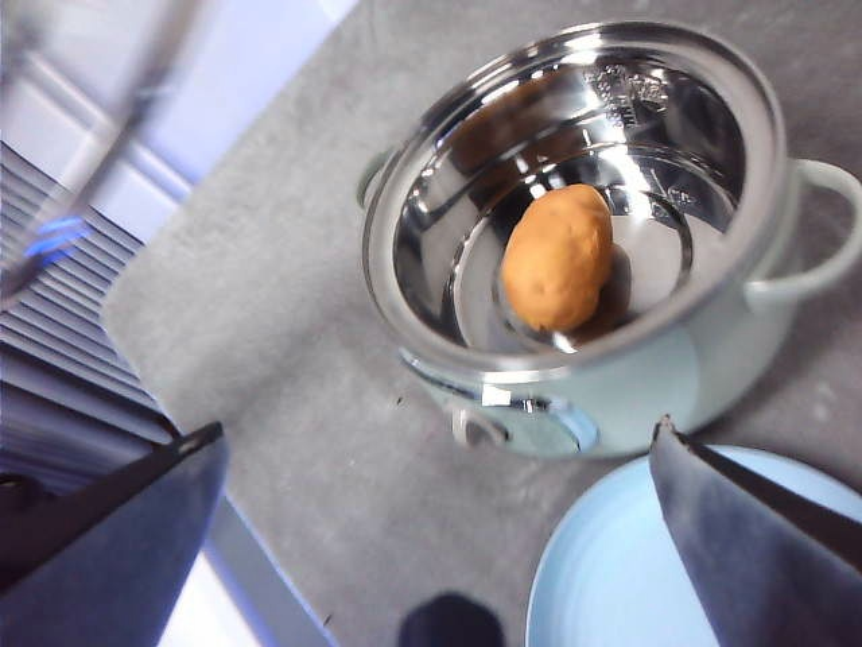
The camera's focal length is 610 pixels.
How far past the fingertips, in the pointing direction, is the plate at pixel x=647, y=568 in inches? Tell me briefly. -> Roughly 6.0 inches.
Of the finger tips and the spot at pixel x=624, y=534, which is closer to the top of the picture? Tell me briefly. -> The finger tips are closer to the top edge than the spot at pixel x=624, y=534.
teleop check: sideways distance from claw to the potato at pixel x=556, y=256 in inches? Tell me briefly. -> Close to 2.6 inches right.
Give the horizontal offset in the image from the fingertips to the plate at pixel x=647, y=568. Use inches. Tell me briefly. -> Probably 4.5 inches right.
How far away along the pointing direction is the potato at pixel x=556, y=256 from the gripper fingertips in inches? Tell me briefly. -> Around 8.6 inches forward.
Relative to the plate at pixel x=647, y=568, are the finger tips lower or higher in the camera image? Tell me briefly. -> The finger tips are higher in the camera image.
